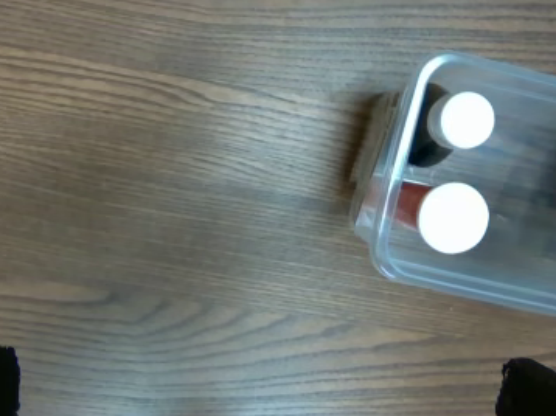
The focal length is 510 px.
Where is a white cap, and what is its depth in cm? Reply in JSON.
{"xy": [452, 218], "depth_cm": 24.2}
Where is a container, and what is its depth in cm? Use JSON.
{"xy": [528, 169], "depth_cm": 39.0}
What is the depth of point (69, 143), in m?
0.358
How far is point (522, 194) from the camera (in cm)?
39.2
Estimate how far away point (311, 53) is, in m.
0.367
